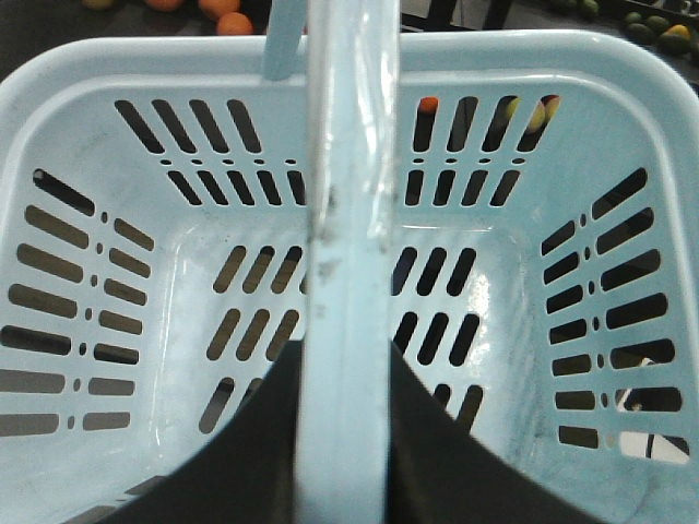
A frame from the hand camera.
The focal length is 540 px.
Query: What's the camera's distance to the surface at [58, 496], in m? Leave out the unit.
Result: 0.231
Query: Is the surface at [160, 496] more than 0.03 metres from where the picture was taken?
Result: yep
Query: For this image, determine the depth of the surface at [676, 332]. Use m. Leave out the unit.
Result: 0.191
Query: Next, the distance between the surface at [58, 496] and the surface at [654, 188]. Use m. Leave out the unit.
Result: 0.270
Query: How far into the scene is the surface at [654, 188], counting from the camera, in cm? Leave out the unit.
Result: 20.2
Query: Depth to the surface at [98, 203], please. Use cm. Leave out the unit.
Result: 27.2
